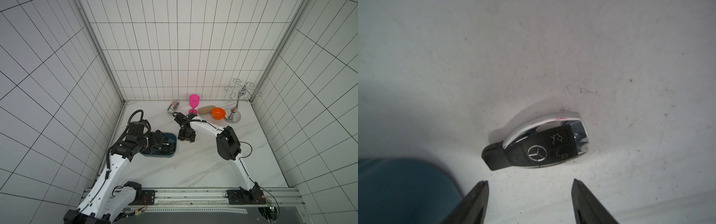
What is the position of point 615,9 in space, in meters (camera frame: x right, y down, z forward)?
(0.038, -0.047, 0.066)

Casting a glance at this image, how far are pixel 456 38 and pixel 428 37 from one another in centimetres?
1.7

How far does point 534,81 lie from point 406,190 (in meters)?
0.11

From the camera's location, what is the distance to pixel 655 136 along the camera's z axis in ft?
0.31

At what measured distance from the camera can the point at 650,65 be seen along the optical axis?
0.08 m

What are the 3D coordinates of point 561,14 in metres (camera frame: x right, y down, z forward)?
(0.012, -0.046, 0.068)

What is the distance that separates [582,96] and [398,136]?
0.480 ft

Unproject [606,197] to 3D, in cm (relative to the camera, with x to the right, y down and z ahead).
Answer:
(6.5, 7.5, 12.5)

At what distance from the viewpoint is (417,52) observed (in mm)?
75

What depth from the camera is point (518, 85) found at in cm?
8.3

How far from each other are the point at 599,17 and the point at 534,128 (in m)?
0.07

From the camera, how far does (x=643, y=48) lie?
72 mm

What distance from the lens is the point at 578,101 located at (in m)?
0.09

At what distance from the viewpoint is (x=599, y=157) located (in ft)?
0.34

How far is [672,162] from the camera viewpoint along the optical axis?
0.10 meters

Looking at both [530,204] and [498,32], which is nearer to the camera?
[498,32]

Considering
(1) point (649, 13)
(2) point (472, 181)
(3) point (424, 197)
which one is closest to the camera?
(1) point (649, 13)

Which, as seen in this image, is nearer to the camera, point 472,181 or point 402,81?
point 402,81

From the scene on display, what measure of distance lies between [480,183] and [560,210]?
0.308ft

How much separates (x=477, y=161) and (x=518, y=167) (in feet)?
0.14

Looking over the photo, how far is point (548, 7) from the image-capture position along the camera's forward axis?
6.7 cm

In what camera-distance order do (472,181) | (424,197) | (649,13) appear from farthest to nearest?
1. (472,181)
2. (424,197)
3. (649,13)

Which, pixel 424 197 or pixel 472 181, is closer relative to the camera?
pixel 424 197
